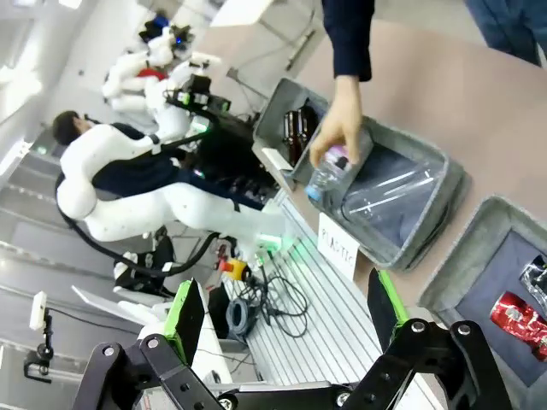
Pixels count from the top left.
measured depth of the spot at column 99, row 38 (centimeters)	434
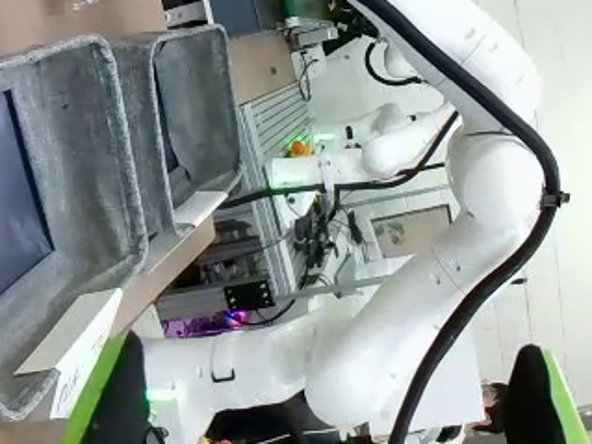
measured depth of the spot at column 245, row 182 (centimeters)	193
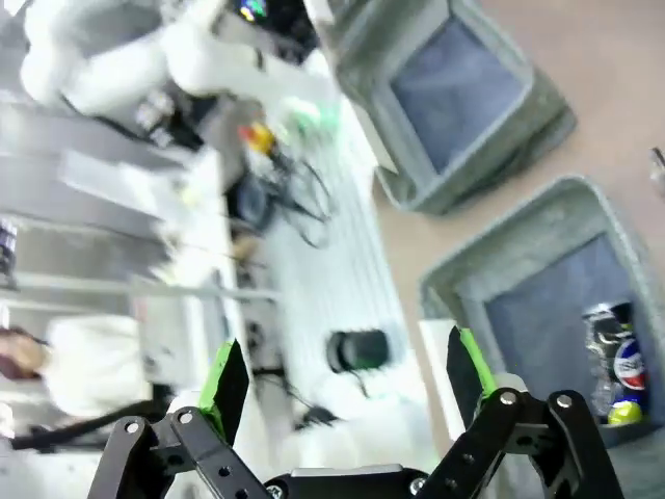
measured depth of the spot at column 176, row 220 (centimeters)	114
